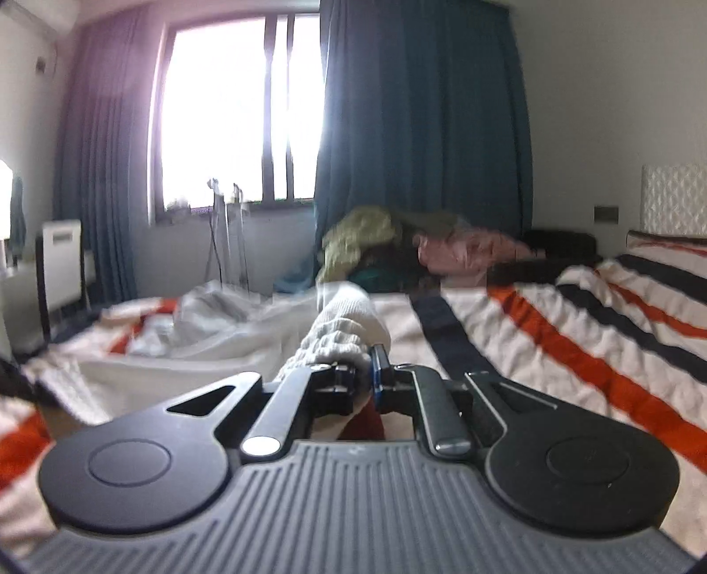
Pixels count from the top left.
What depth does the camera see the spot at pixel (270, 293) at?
1.85 m
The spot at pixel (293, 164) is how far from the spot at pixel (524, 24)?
1.92 m
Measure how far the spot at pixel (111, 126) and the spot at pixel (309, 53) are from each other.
1.36 m
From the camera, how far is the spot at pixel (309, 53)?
1.79 m
